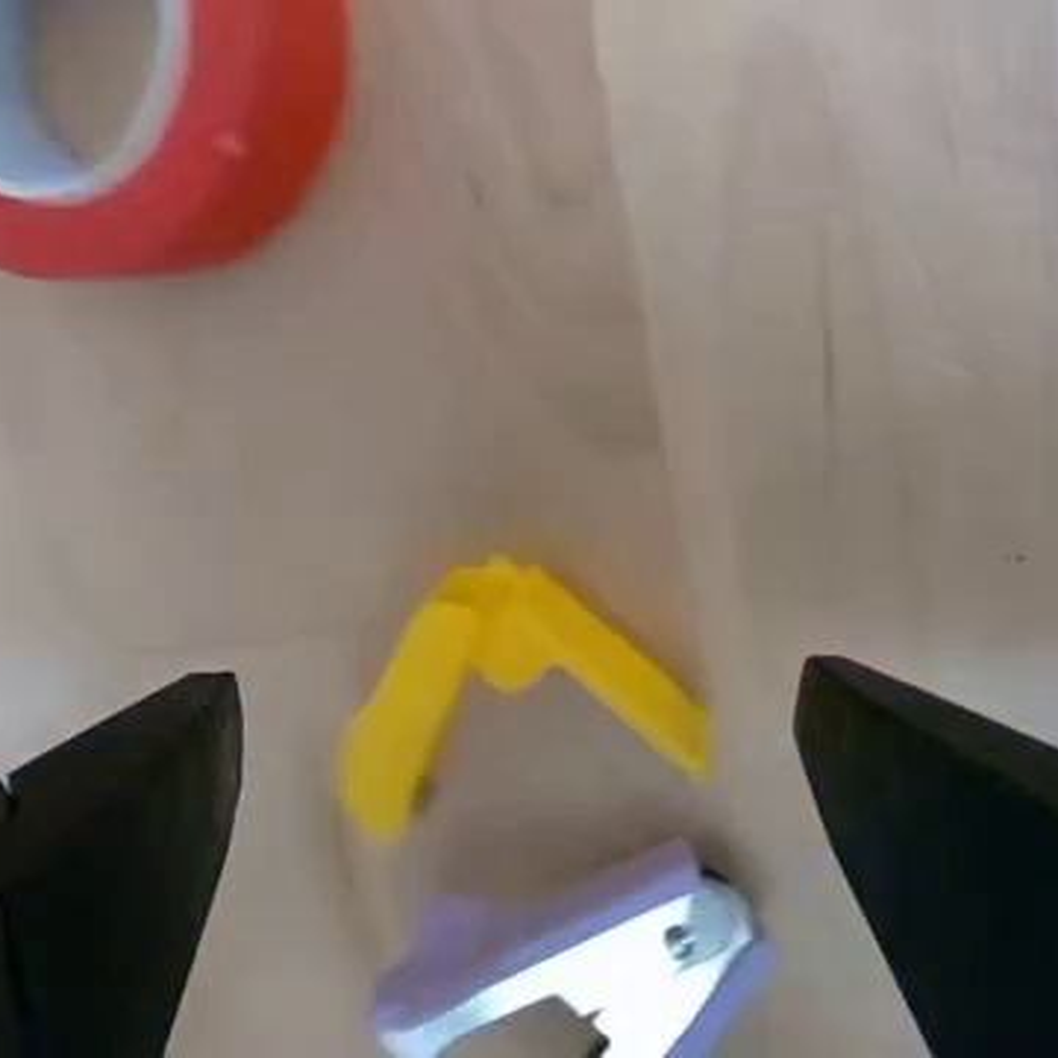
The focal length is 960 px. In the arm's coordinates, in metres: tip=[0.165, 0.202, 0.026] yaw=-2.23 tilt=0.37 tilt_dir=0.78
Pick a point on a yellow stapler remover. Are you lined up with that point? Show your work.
Yellow stapler remover: at (509, 683)
Going straight down, the gripper lands at: (549, 650)
Error right in the picture ≈ -0.005 m
Error up in the picture ≈ -0.005 m
Picture right, in the arm's axes = (cos(yaw), sin(yaw)) = (cos(-2.23), sin(-2.23)) = (-0.612, -0.790)
Picture up, in the arm's axes = (-sin(yaw), cos(yaw)) = (0.790, -0.612)
Move = error right × picture right + error up × picture up = -0.005 × (-0.612, -0.790) + (-0.005) × (0.790, -0.612) = (-0.001, 0.007) m
New position = tip + move = (0.165, 0.202) + (-0.001, 0.007) = (0.164, 0.209) m
Length of the move = √((-0.001)² + 0.007²) = 0.007 m
Lined up (within 0.02 m)? 0.007 < 0.02, so yes
